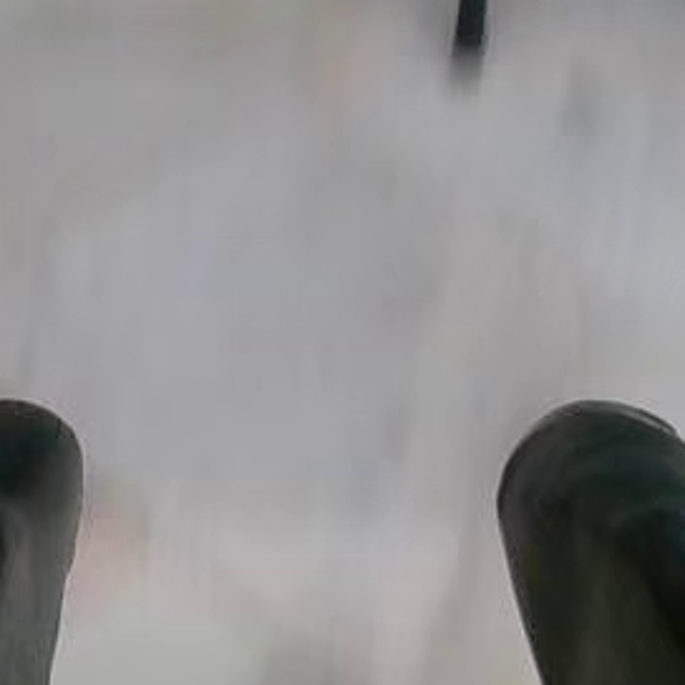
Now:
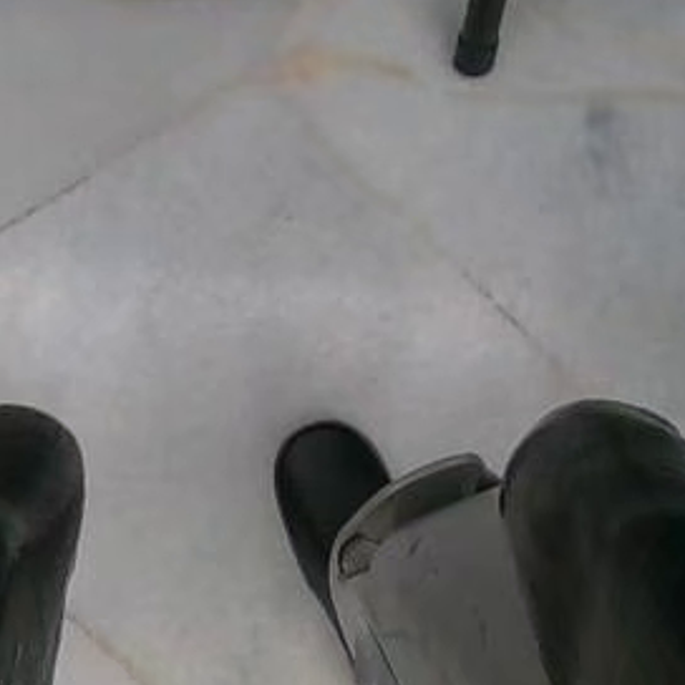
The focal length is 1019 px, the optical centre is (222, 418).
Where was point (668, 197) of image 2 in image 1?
[646, 166]
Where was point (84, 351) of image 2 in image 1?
[162, 301]
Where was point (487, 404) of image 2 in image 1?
[520, 335]
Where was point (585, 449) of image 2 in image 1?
on the gripper
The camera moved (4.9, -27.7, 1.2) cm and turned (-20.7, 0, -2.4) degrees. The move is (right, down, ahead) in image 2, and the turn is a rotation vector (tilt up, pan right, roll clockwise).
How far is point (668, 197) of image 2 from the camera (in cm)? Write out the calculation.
Same point in image 1: (646, 166)
Lens distortion: small
Corrected for the turn = (646, 166) rotated by (20.7, 0, 2.4) degrees = (741, -261)
Parallax in y = -261 − 197 = -458 px
Pixels from centre = -261 − 418 = -679 px
Depth = (focal length × move down − pixels from centre × move ahead) ÷ parallax = (1019 × (-27.7) − (-679) × 1.2) ÷ (-458) = (-28226.3 − (-814.8)) ÷ (-458) = -27411.5 ÷ (-458) = 59.9 cm
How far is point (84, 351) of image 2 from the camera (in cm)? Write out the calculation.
Same point in image 1: (162, 301)
Lens distortion: small
Corrected for the turn = (162, 301) rotated by (20.7, 0, 2.4) degrees = (169, -110)
Parallax in y = -110 − 351 = -461 px
Pixels from centre = -110 − 418 = -528 px
Depth = (focal length × move down − pixels from centre × move ahead) ÷ parallax = (1019 × (-27.7) − (-528) × 1.2) ÷ (-461) = (-28226.3 − (-633.6)) ÷ (-461) = -27592.7 ÷ (-461) = 59.9 cm
